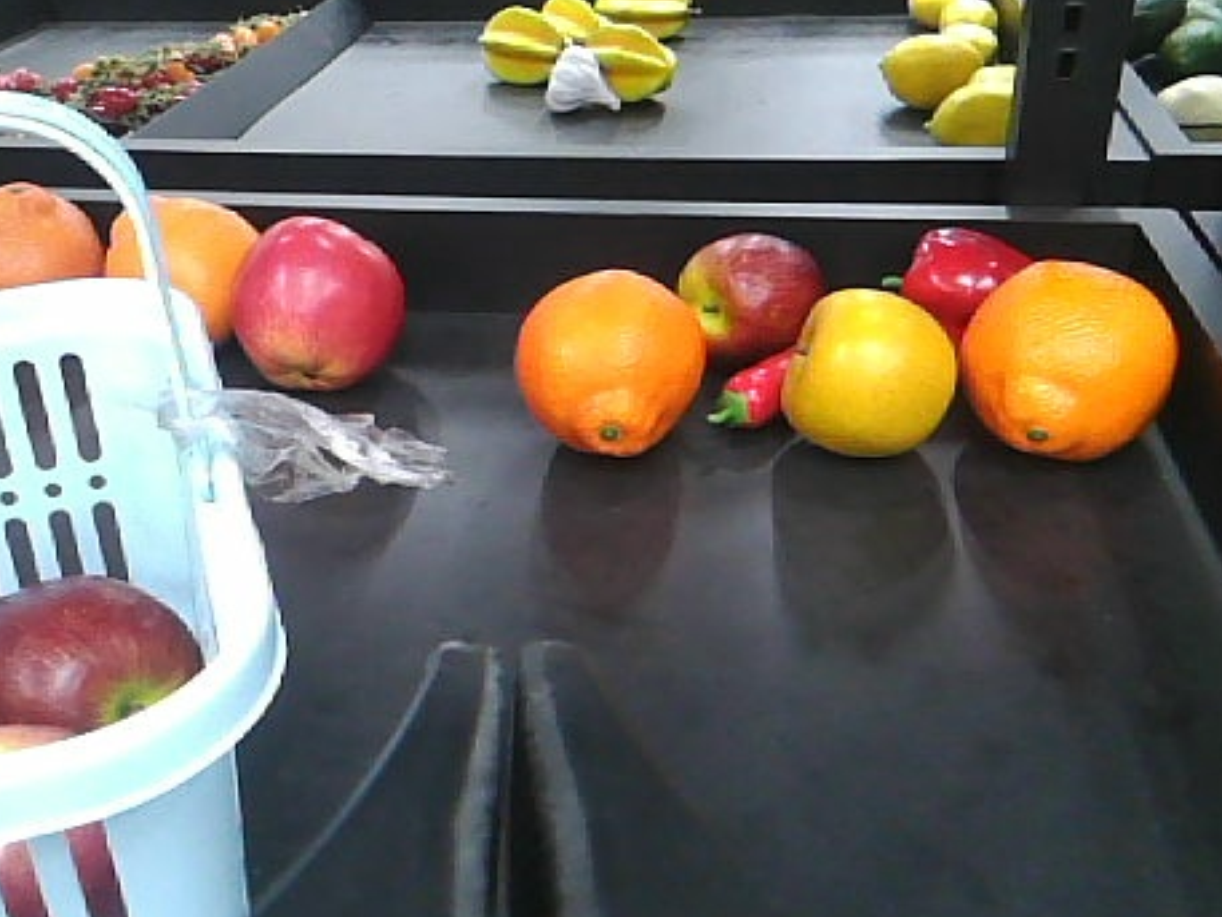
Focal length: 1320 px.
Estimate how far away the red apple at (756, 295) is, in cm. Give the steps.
True size ~ 6.9 cm
Edge pixels: (728, 237), (781, 347)
Size in the image = sqrt((781 - 728)**2 + (347 - 237)**2) = 122 px
Distance from the camera = focal length * true size / size in the image = 1320 * 6.9 / 122 = 74.7 cm
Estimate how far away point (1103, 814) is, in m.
0.452
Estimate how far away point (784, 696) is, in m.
0.512
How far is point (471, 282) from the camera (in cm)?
84.0
